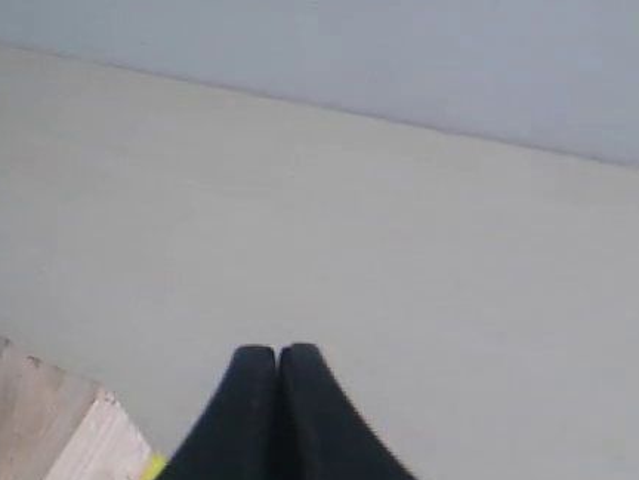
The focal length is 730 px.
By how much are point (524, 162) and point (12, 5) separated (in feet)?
1.732

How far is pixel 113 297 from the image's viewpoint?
1.700 ft

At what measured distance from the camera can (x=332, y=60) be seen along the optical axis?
0.565 metres

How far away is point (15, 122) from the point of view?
684 mm

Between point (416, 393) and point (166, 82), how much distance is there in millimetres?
399

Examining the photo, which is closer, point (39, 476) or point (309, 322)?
point (39, 476)

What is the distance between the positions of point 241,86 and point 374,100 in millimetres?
133

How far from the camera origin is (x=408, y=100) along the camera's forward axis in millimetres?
559

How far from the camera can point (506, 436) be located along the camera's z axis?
405 millimetres

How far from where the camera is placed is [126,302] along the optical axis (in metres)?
0.513

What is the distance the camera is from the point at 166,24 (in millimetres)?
627

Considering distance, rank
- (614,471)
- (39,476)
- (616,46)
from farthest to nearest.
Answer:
(616,46) → (614,471) → (39,476)

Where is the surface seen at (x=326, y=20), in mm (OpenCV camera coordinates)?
(5, -164, 537)

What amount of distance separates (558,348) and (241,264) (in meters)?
0.212

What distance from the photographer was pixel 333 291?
48.7cm

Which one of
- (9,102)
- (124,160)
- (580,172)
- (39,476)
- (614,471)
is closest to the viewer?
(39,476)

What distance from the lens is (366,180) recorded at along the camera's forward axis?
547mm

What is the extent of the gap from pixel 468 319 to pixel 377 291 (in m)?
0.060

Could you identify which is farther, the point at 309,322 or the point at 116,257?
the point at 116,257

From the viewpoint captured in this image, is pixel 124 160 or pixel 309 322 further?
pixel 124 160

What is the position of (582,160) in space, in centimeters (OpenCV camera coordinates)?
(18.1, -5.6, 52.1)

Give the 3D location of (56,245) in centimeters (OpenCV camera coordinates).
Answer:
(-20.6, 0.4, 56.3)

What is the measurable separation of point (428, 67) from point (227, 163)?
0.177 metres
